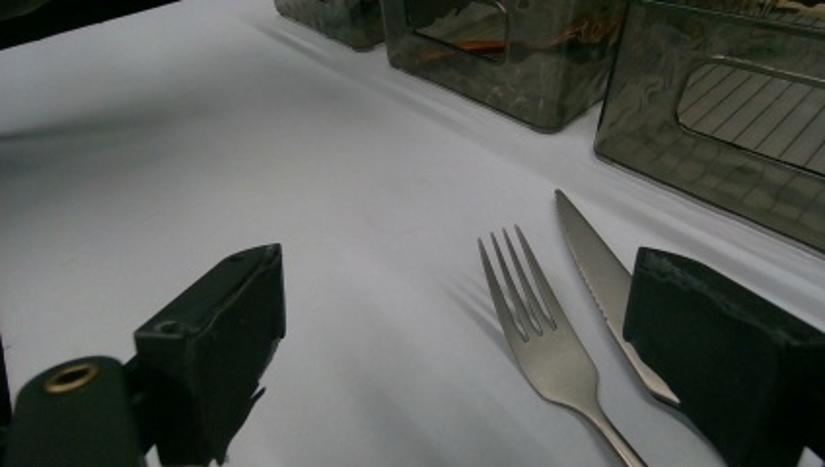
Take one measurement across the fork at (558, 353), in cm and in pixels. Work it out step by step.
Physical span: about 2.3 cm
Edges: (523, 373), (580, 342)
Apparent span = sqrt((580 - 523)^2 + (373 - 342)^2) = 65 px
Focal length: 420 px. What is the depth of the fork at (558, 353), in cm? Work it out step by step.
Depth = focal length * physical span / apparent span = 420 * 2.3 / 65 = 14.9 cm
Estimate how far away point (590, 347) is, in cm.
14.4
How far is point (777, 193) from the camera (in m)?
0.163
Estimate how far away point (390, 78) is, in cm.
30.1
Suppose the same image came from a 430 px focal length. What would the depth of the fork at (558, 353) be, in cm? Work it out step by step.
Depth = focal length * physical span / apparent span = 430 * 2.3 / 65 = 15.2 cm
